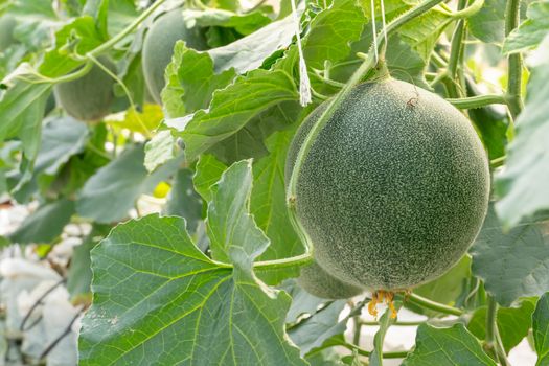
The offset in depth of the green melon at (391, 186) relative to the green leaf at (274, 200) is -19.7cm.
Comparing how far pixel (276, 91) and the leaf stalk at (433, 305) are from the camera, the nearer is pixel (276, 91).
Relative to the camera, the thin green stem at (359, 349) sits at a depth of 110.5cm.
